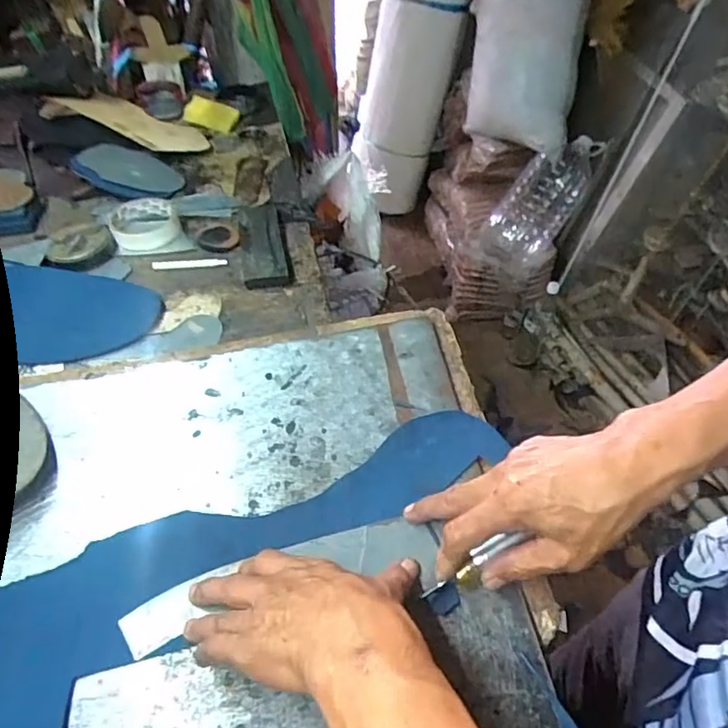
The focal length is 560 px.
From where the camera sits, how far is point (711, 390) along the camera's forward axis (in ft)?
1.095

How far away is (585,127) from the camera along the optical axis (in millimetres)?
1745

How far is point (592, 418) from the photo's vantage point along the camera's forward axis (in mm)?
1584

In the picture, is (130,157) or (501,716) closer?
(501,716)

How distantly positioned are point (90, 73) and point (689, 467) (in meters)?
0.961

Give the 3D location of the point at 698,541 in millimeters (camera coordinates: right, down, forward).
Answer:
(276, 147, 466)

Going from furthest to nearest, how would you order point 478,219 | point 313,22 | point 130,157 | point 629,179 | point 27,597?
point 478,219
point 629,179
point 313,22
point 130,157
point 27,597

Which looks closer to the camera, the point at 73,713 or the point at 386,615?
the point at 386,615

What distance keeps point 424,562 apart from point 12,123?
821 millimetres

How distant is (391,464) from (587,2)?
5.761 feet

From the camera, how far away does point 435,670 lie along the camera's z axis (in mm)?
247

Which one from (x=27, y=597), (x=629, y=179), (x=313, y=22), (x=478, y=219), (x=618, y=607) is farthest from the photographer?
(x=478, y=219)

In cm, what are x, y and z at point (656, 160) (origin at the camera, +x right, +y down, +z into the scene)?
(81.7, -56.7, 157.4)

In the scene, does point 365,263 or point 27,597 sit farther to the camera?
point 365,263

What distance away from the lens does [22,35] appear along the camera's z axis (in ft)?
3.338

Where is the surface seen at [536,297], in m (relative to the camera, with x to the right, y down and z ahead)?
(0.539, -0.209, 1.763)

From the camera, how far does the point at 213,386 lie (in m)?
0.524

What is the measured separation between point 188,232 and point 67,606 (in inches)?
19.03

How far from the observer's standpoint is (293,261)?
0.688 meters

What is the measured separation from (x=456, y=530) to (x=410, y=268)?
1.791 m

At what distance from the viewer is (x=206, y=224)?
743 millimetres

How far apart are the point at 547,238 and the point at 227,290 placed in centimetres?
130.6

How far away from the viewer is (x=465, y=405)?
50.3cm
